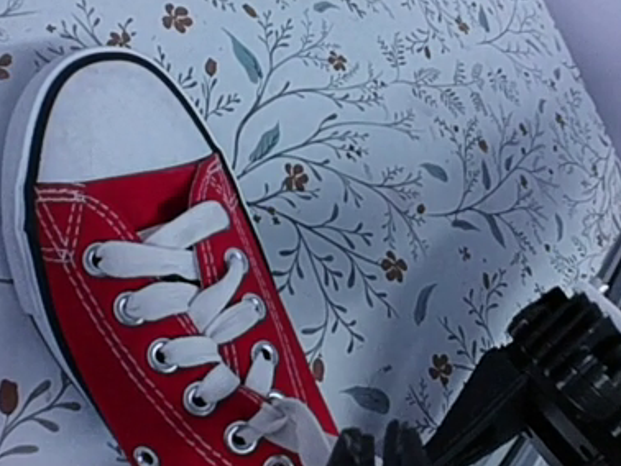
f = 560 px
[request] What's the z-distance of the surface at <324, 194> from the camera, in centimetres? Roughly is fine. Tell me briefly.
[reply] The surface at <324, 194> lies at roughly 28cm from the camera.
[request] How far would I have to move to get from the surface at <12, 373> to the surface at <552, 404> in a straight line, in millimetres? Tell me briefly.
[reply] The surface at <552, 404> lies at a distance from the surface at <12, 373> of about 196mm.
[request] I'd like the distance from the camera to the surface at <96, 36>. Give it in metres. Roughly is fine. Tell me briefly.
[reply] Along the camera's viewing axis, the surface at <96, 36> is 0.22m out.
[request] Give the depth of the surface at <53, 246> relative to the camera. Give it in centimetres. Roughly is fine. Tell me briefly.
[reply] The camera is separated from the surface at <53, 246> by 15cm.
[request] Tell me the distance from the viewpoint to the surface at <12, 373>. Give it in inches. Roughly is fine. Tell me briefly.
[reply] The camera is separated from the surface at <12, 373> by 7in.
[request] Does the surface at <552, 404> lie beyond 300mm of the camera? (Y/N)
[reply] N.
